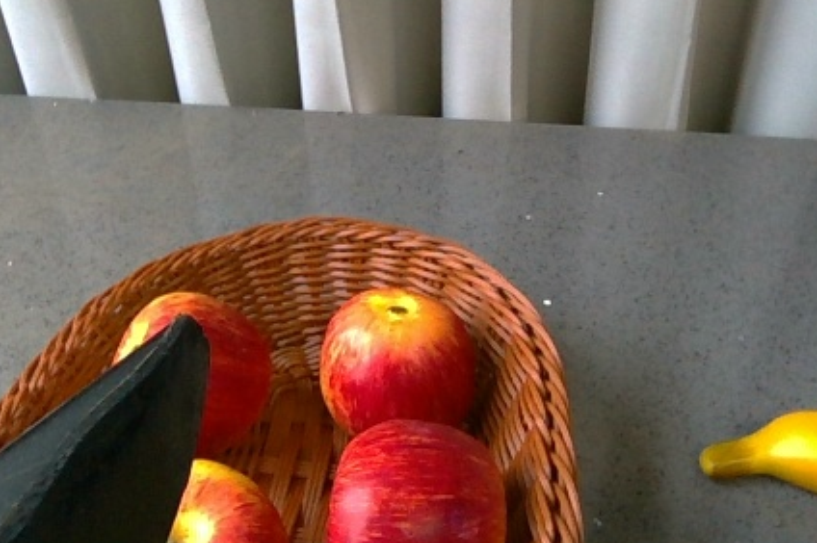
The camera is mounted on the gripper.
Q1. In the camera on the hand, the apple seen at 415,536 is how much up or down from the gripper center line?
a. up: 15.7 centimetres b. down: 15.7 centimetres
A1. b

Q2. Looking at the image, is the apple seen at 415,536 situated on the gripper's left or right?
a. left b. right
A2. a

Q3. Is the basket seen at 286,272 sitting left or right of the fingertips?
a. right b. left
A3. b

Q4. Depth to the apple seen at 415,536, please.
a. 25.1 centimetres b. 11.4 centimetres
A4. a

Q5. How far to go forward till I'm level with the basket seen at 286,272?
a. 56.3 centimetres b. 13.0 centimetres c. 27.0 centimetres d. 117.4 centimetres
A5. c

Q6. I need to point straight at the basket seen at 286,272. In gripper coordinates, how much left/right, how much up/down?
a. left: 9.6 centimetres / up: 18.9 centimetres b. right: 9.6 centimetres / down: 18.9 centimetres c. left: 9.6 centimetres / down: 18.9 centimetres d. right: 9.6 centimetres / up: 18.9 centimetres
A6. c

